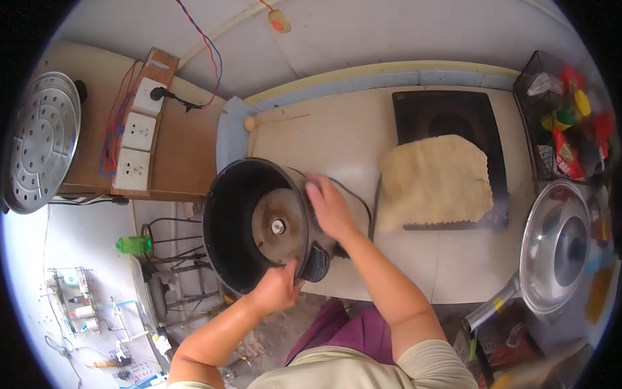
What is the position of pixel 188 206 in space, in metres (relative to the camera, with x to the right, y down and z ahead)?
(-0.888, 0.074, 1.284)

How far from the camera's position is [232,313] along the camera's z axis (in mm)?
284

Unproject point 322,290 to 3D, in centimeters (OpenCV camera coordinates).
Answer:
(3.1, 27.3, 54.1)

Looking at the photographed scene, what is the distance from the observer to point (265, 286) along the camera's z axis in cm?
31.3

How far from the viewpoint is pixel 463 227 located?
1.204ft

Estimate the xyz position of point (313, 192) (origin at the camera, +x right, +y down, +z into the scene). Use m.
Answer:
(0.004, -0.004, 0.332)

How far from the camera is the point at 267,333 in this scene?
141.3cm

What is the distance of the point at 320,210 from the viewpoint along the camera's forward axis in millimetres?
330

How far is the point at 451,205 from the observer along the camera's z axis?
354mm

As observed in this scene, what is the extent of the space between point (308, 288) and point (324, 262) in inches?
10.76

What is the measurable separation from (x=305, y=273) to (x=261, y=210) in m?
0.245

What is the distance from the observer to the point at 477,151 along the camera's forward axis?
31.8 cm

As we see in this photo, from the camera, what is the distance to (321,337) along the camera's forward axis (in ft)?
1.552

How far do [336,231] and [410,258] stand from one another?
0.282 m

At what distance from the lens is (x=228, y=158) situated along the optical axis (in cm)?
61.2

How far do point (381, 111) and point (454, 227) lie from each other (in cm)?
36.3

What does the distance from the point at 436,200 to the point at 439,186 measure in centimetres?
2.9

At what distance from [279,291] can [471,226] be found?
17.19 inches
